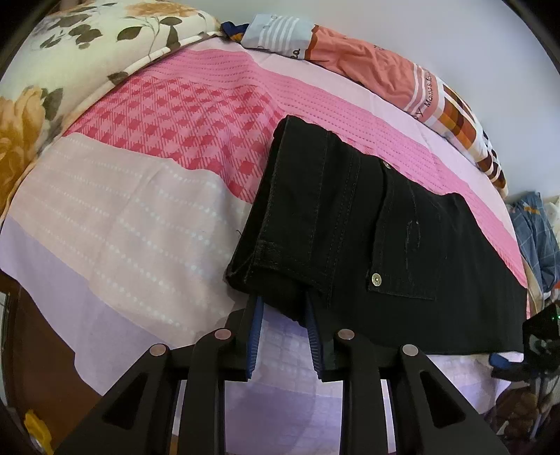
I'd like the distance from the camera to the bed near column 116, row 224.
Answer:
13 cm.
What's the depth of the spot at pixel column 340, row 194 in this frame?
Answer:
15 cm.
